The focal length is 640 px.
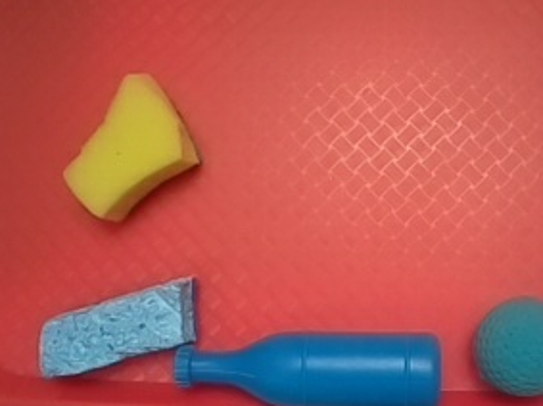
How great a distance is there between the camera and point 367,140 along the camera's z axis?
0.965 feet

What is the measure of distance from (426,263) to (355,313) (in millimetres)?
39

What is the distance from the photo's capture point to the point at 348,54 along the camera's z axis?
30.2cm

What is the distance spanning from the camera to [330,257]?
0.29 meters

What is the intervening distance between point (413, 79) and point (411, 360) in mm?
131

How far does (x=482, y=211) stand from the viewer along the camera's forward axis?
11.04 inches

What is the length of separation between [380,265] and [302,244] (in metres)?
0.04

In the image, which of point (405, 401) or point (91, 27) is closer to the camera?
point (405, 401)

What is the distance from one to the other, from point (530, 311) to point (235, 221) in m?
0.14

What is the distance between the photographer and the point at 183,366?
275 mm

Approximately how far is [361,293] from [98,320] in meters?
0.12

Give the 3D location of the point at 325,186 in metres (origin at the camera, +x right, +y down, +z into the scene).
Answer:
(0.024, -0.008, 0.294)

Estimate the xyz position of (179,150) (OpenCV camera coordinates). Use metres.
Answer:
(-0.040, -0.023, 0.284)

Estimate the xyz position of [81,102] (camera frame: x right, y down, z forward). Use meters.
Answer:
(-0.091, -0.048, 0.318)

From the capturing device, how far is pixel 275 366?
0.26 meters

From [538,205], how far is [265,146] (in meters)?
0.13

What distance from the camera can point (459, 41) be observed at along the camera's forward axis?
0.29 m

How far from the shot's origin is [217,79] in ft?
1.02

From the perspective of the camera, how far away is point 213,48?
31.2 cm
